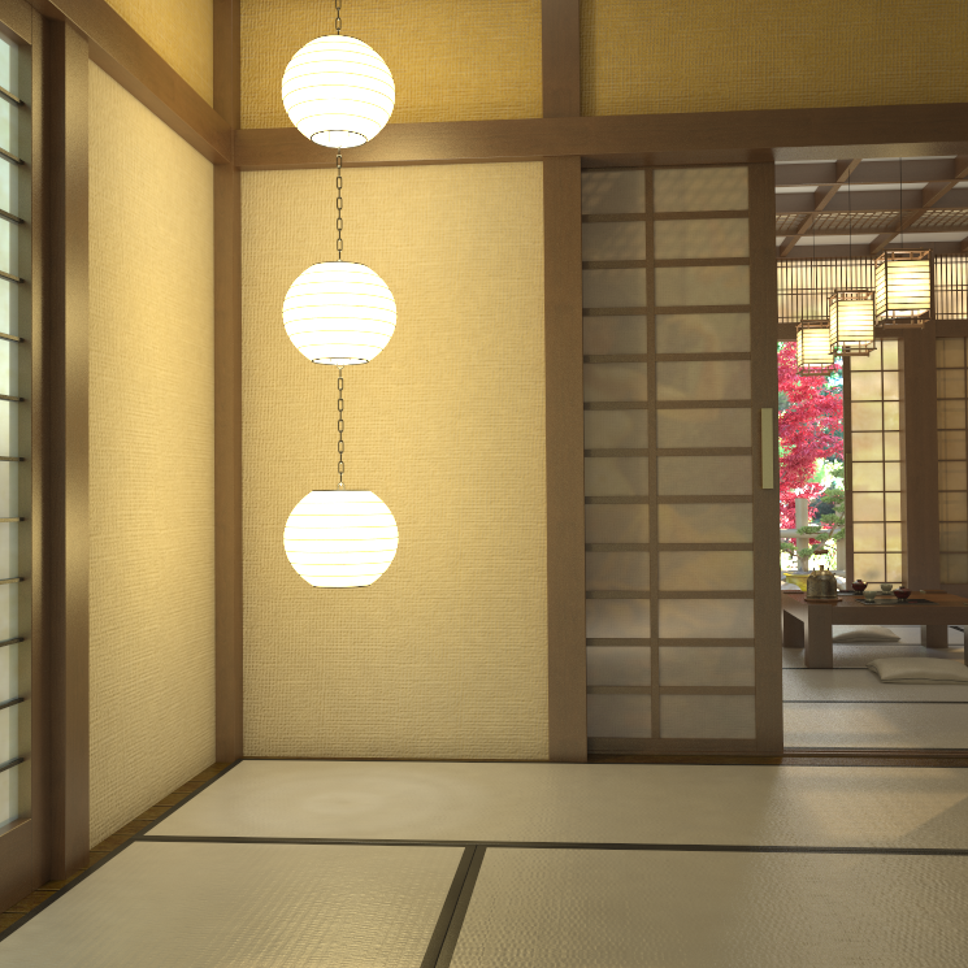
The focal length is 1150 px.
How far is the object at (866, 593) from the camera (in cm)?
711.1
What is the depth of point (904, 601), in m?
6.540
